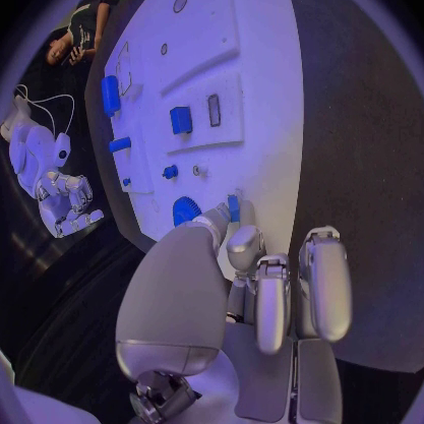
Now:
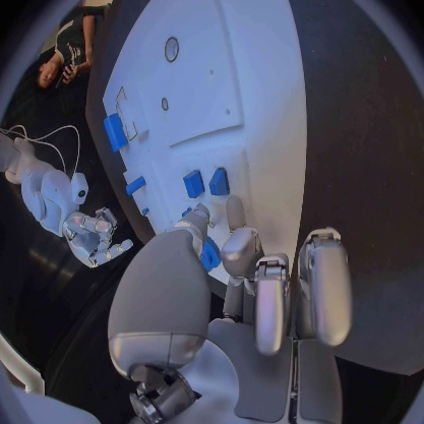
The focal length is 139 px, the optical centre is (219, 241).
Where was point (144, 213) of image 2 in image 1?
[125, 183]
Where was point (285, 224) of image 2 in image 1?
[285, 156]
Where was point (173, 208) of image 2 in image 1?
[155, 172]
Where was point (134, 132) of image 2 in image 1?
[129, 83]
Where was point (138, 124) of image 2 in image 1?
[134, 77]
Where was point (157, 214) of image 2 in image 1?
[138, 184]
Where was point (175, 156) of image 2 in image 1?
[165, 103]
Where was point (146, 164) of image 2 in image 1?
[135, 122]
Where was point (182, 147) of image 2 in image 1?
[174, 91]
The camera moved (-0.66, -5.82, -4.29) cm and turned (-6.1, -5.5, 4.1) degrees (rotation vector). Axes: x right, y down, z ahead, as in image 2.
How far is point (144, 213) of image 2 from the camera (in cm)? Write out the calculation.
Same point in image 1: (125, 183)
Lens distortion: too large to triangulate
Estimated depth: about 30.1 cm
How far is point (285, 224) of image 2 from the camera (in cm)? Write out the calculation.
Same point in image 1: (285, 156)
Lens distortion: too large to triangulate
Estimated depth: about 13.3 cm
